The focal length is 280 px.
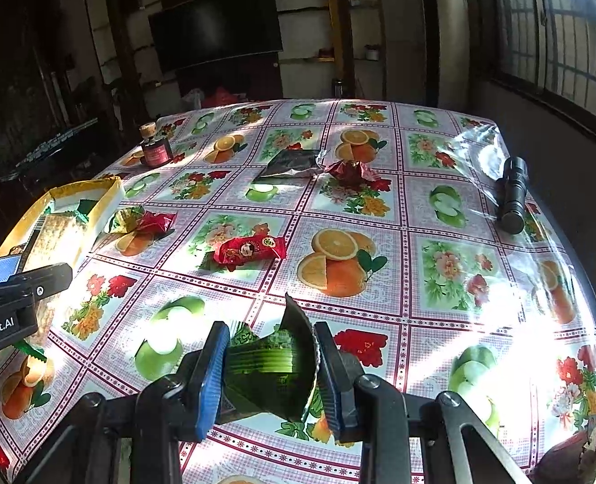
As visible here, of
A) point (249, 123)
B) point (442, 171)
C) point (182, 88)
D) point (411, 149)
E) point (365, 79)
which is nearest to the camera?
point (442, 171)

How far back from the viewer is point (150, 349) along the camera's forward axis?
0.186m

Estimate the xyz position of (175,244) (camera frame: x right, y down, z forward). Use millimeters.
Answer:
(-137, 1, 289)

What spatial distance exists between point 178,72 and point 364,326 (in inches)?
112.50

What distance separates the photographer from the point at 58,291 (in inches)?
4.55

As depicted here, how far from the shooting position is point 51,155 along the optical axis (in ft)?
3.723

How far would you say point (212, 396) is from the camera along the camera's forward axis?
0.230 feet

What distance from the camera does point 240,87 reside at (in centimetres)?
220.8

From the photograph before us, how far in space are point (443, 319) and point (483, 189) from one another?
23.9cm

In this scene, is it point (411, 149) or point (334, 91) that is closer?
point (411, 149)

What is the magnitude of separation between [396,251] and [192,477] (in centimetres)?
25.2

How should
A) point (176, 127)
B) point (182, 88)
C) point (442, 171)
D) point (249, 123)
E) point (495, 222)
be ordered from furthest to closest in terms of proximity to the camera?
1. point (182, 88)
2. point (176, 127)
3. point (249, 123)
4. point (442, 171)
5. point (495, 222)

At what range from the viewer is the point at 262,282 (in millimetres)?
241

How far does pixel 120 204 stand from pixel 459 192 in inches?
20.09

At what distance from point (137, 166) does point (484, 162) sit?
65.3 centimetres

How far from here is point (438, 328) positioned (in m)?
0.190

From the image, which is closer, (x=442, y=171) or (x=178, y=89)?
(x=442, y=171)

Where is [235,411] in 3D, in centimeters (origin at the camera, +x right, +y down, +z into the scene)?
(-2.2, 6.4, 8.9)

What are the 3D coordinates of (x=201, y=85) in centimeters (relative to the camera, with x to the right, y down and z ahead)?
(-87.0, -150.1, 222.4)

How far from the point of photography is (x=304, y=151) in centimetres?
39.1

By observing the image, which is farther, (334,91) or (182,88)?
(182,88)

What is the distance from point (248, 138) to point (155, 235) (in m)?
0.268

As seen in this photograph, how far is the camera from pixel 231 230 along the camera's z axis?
301 millimetres
